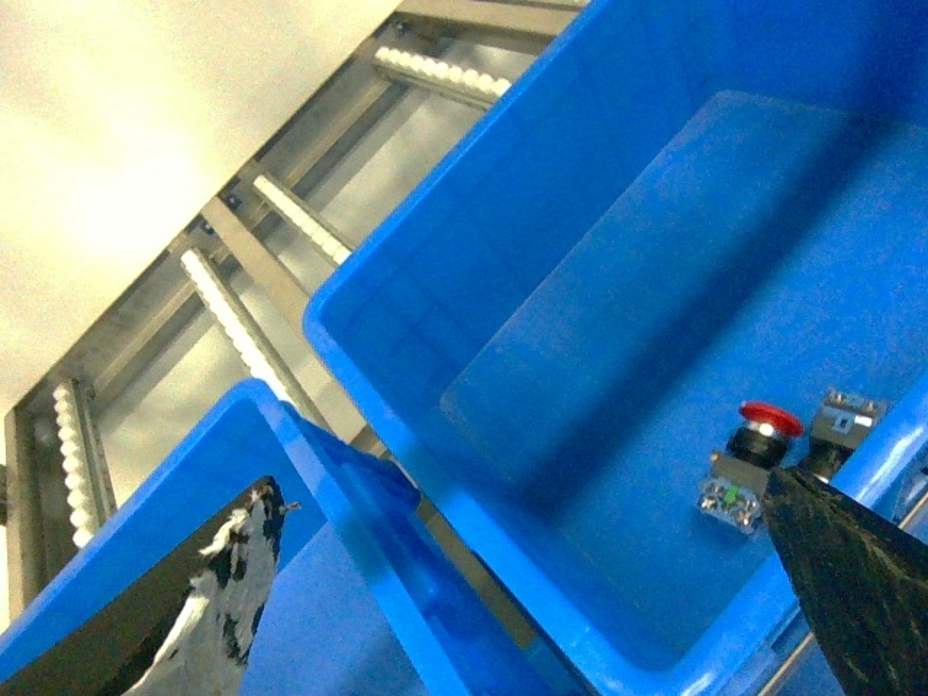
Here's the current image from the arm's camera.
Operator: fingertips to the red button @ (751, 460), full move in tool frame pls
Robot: Right: 15.5 cm, down: 15.6 cm and forward: 19.1 cm.
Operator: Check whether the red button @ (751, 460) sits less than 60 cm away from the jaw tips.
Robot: Yes.
